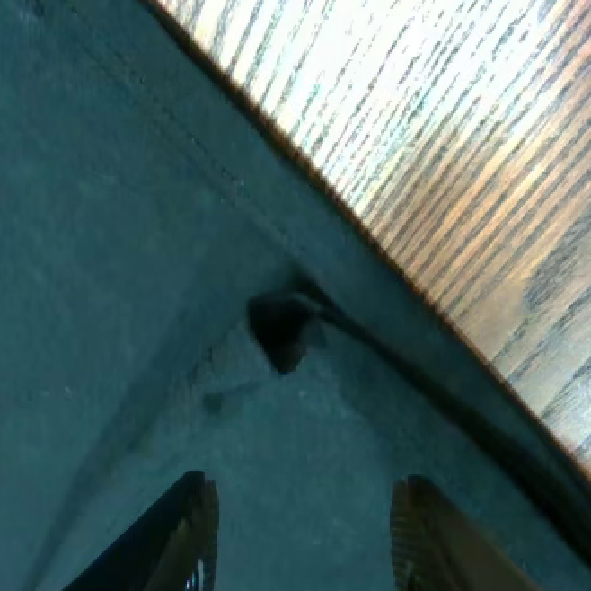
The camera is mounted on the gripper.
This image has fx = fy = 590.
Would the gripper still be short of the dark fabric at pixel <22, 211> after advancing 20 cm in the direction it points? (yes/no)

no

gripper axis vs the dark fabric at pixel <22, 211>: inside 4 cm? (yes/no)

no

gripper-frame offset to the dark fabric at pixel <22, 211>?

7.7 cm left, 2.5 cm up, 8.1 cm forward

